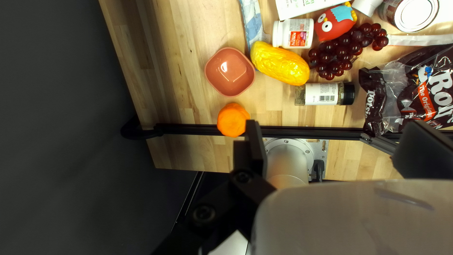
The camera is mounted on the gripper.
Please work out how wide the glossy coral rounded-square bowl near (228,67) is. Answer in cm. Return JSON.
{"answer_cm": 9.5}
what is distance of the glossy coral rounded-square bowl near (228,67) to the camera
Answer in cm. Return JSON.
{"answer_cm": 51.3}
